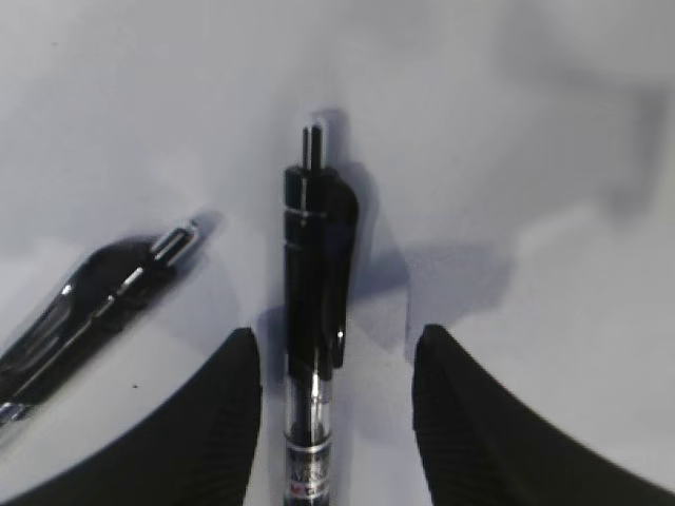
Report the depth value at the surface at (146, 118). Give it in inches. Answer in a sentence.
The camera is separated from the surface at (146, 118) by 4.2 inches.
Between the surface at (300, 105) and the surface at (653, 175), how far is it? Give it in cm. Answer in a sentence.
The direct distance between the surface at (653, 175) and the surface at (300, 105) works out to 8.2 centimetres.
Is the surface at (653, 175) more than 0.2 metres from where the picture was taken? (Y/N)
N
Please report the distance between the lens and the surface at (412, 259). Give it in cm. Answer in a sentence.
Seen from the camera, the surface at (412, 259) lies at a depth of 12.1 centimetres.
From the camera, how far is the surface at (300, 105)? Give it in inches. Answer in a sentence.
The camera is separated from the surface at (300, 105) by 4.3 inches.
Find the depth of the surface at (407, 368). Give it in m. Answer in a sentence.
Along the camera's viewing axis, the surface at (407, 368) is 0.130 metres out.
